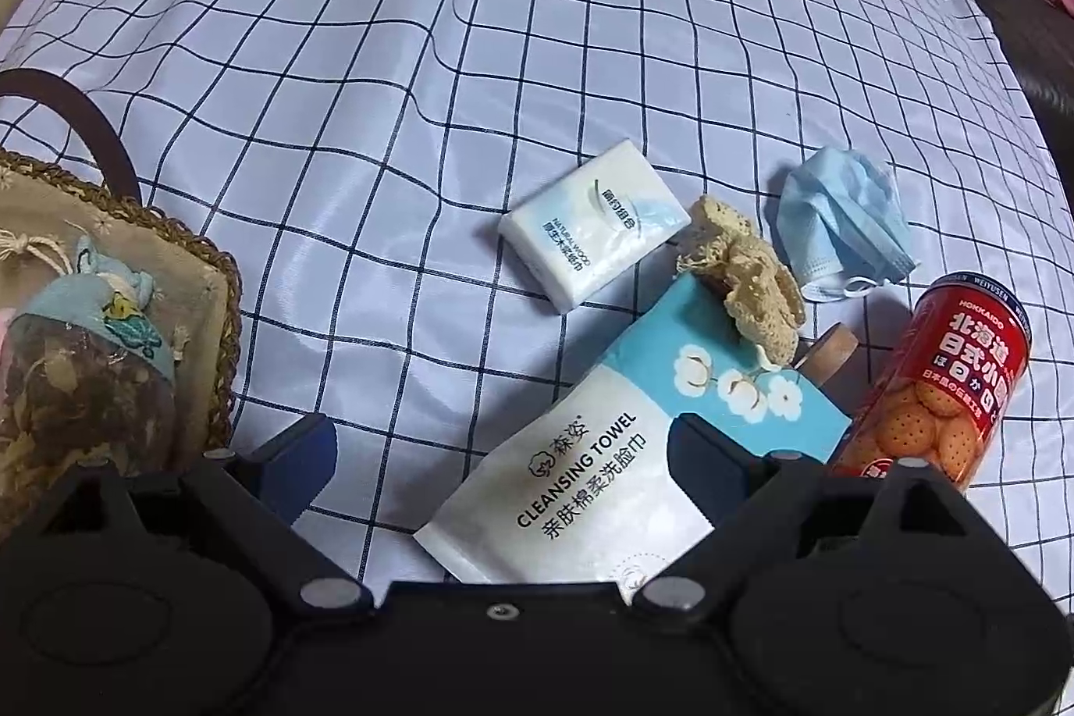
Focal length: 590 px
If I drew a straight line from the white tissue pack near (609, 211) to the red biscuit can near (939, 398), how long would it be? I'd say 0.170 m.
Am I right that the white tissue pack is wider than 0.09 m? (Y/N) N.
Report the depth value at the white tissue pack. The camera is 0.255 m from the white tissue pack.
